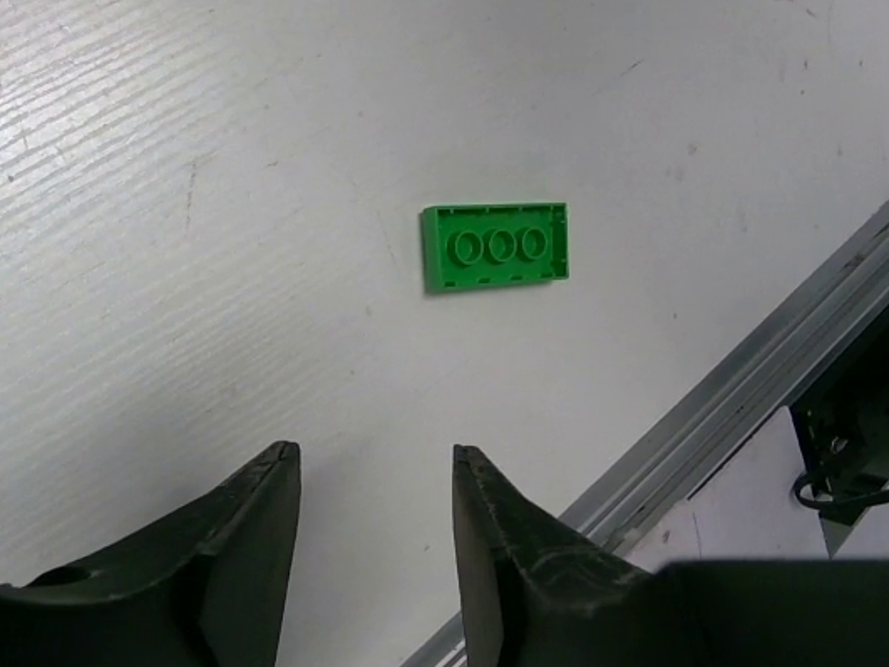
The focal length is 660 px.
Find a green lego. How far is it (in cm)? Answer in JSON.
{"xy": [479, 245], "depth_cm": 25.8}
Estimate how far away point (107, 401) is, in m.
0.211
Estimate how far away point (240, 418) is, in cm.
23.2
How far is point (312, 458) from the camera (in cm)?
24.6
